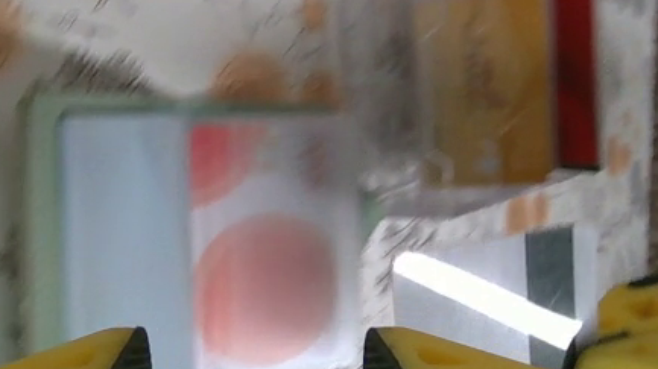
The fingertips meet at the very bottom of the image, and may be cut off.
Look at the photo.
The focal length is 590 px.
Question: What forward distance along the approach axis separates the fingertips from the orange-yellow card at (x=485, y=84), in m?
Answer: About 0.18 m, forward only.

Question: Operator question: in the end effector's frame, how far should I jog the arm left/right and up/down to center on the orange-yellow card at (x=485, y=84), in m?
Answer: Go 0.10 m right and 0.02 m down.

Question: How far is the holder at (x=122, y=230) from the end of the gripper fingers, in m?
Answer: roughly 0.08 m

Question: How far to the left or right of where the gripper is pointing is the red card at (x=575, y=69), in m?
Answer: 0.14 m right.

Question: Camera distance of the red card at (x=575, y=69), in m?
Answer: Estimated at 0.26 m.

